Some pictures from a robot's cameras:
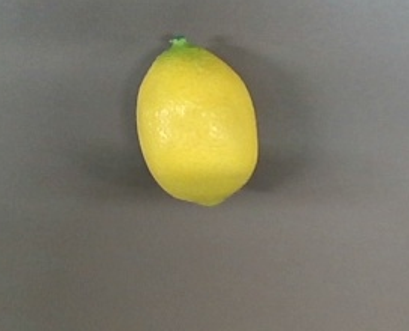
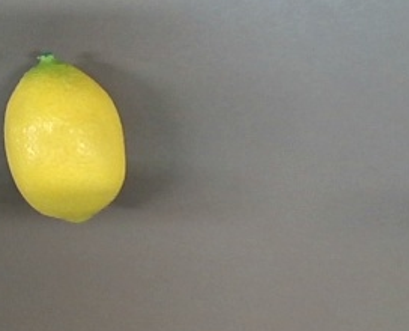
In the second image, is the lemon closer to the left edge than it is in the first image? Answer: yes
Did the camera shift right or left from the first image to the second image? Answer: right
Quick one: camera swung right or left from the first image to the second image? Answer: right
